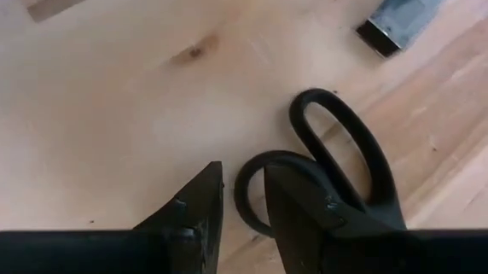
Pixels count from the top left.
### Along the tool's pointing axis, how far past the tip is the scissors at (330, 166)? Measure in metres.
0.016 metres from the fingertips.

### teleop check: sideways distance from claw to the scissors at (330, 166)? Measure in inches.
Something like 1.6 inches to the right.

